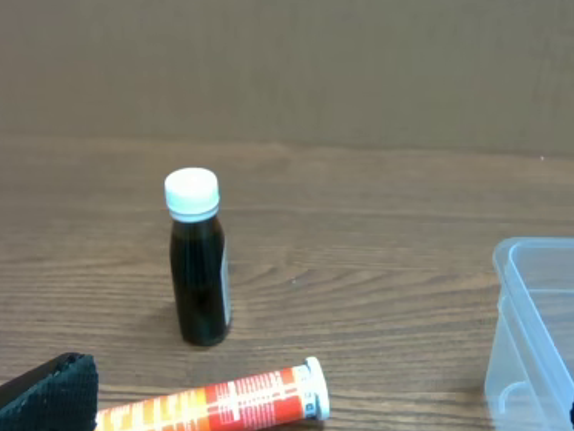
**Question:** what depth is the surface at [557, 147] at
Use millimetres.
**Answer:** I'd say 589 millimetres.

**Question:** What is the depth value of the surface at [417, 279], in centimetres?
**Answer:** The surface at [417, 279] sits about 39.0 centimetres away.

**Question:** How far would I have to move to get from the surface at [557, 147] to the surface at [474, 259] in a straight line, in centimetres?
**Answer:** That's roughly 27.9 centimetres.

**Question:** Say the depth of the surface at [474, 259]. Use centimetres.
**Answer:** Close to 41.2 centimetres.

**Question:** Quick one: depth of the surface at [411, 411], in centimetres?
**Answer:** I'd estimate 28.5 centimetres.

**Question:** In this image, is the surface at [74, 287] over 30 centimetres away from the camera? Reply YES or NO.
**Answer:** YES

